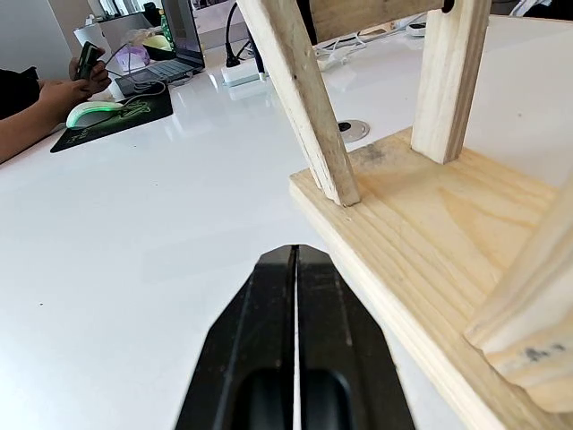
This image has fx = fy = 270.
What is the depth value of point (x=40, y=322)?
A) 10 cm B) 20 cm
B
State how much farther from the camera point (x=229, y=79) is than point (x=222, y=209).
A) 17 cm B) 35 cm
B
Can you measure point (x=229, y=79) to point (x=87, y=62)?
A) 13 cm B) 36 cm C) 8 cm D) 22 cm
B
nearer the camera? point (x=392, y=13) or point (x=105, y=317)
A) point (x=392, y=13) B) point (x=105, y=317)
A
